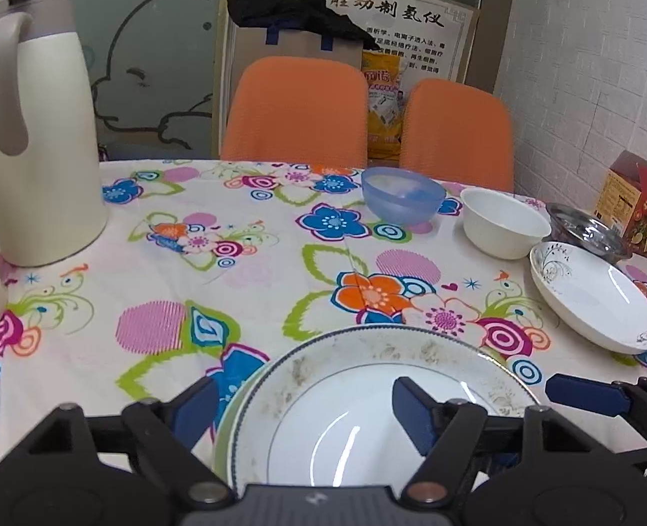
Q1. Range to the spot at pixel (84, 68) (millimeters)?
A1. 260 millimetres

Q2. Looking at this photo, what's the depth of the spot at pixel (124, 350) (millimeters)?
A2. 220 millimetres

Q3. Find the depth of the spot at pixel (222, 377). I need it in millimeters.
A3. 216 millimetres

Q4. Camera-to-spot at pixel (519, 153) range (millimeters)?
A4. 1167 millimetres

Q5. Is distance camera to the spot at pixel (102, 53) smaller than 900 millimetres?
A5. no

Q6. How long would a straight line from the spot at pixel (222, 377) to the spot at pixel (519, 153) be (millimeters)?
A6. 1308 millimetres

